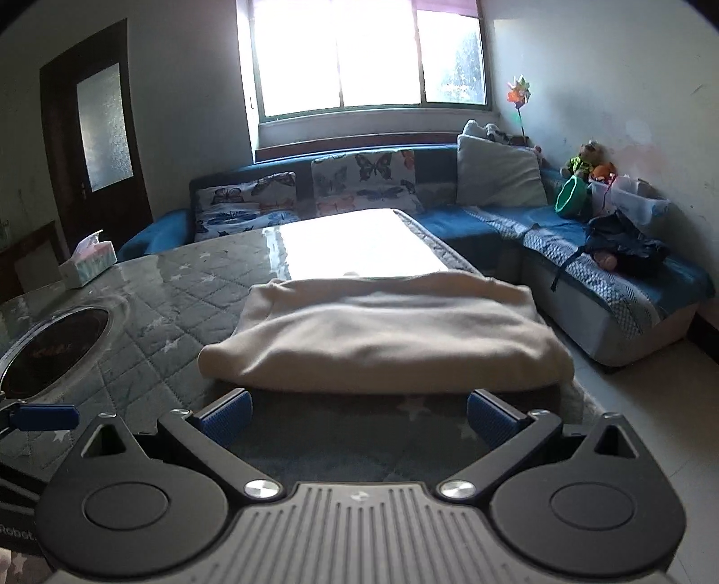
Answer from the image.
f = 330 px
Q1. How far does the camera sit from the sofa at [562, 238], in cm? Return JSON.
A1. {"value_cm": 132.2}

Q2. If you measured from the camera, would the cream garment at [387, 333] or the grey pillow at [497, 173] be closer? Return JSON.
A2. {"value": "cream garment"}

Q3. Depth estimate for the dark bag at [625, 247], please. (Unit: cm) Return JSON.
A3. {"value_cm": 100.7}

Q4. Depth-wise, which is further back, the spot at pixel [477, 59] or the green bowl at [571, 196]? Return JSON.
A4. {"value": "spot at pixel [477, 59]"}

Q5. Where along the depth axis is the tissue box at [88, 265], counting from the camera, in cm? Return JSON.
A5. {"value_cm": 53.1}

